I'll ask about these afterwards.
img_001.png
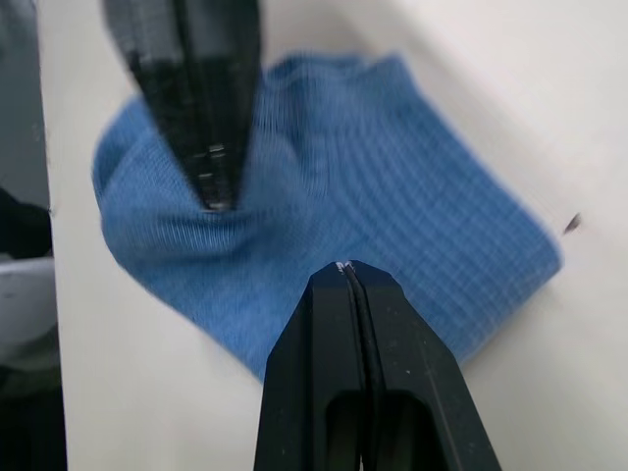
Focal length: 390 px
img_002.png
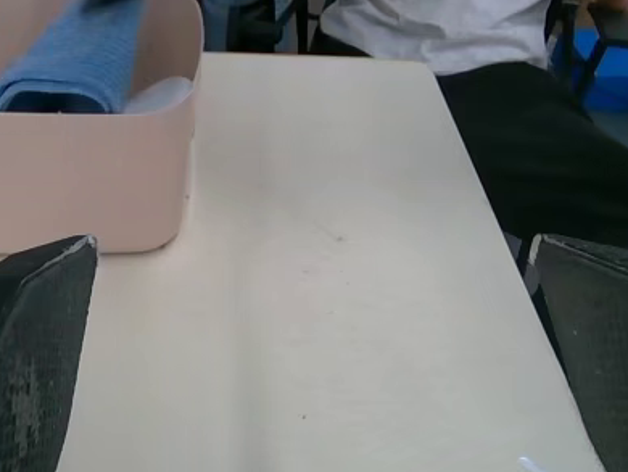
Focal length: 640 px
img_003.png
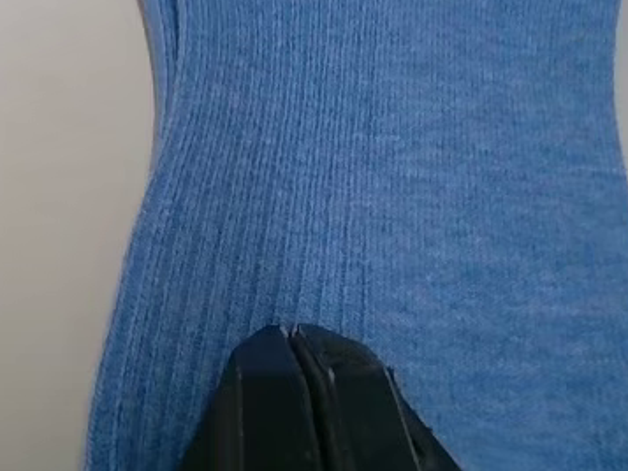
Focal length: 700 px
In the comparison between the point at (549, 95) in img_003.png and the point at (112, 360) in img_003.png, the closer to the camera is the point at (112, 360) in img_003.png.
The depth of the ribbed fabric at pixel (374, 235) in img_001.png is 0.116 metres.
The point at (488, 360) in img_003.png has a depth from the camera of 0.096 metres.
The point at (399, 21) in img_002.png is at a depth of 1.024 metres.
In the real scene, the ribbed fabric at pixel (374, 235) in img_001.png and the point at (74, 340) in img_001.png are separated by 0.101 metres, point to point.
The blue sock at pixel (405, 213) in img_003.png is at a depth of 0.109 metres.
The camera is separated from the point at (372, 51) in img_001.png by 0.157 metres.
